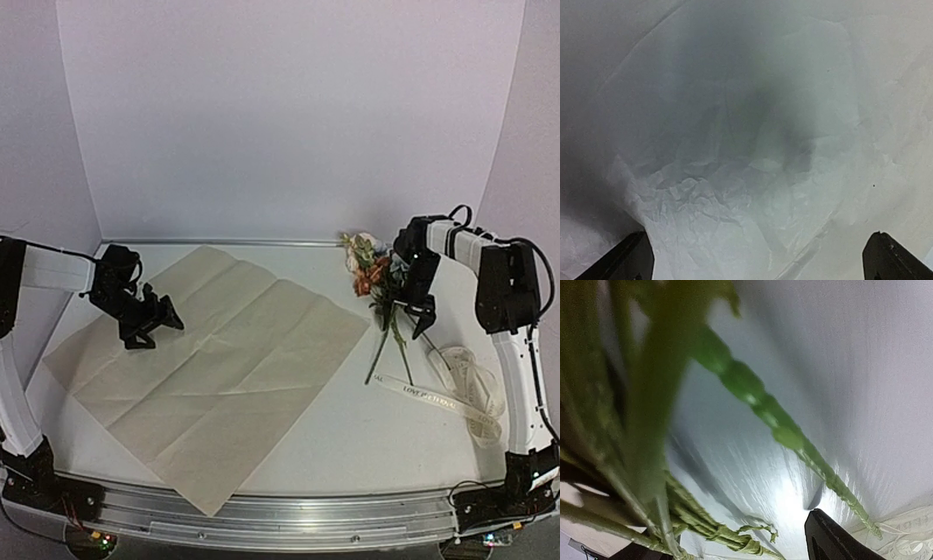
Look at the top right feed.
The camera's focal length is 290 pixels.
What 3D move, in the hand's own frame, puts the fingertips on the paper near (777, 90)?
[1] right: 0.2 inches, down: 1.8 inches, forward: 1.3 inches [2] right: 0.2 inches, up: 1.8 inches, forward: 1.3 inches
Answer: [2] right: 0.2 inches, up: 1.8 inches, forward: 1.3 inches
